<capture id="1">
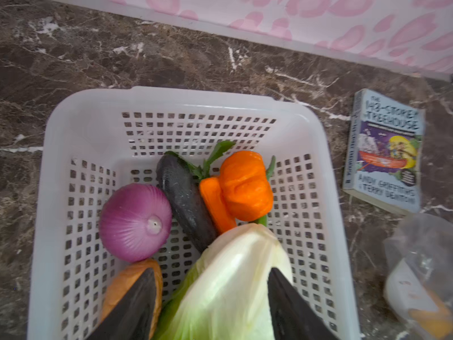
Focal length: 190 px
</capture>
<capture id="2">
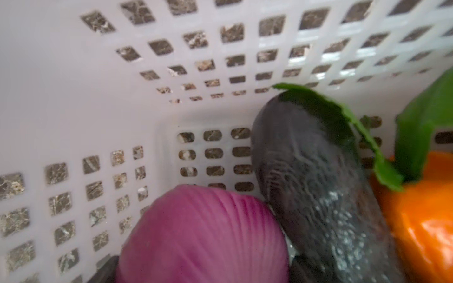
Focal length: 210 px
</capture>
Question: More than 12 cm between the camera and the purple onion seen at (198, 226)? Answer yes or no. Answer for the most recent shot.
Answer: no

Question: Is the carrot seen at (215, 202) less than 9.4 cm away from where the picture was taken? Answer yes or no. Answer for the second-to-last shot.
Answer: no

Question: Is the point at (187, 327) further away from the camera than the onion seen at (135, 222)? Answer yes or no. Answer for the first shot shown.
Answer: no

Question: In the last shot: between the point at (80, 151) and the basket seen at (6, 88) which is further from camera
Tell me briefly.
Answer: Farther: the point at (80, 151)

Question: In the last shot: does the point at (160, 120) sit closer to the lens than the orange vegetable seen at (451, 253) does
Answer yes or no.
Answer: no

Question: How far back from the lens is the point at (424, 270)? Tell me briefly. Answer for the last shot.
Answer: It's about 7.8 cm away.

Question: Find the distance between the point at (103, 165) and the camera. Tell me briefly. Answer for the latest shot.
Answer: Estimated at 8.5 cm.

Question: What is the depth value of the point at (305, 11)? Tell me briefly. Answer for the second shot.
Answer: Its depth is about 5.7 cm.

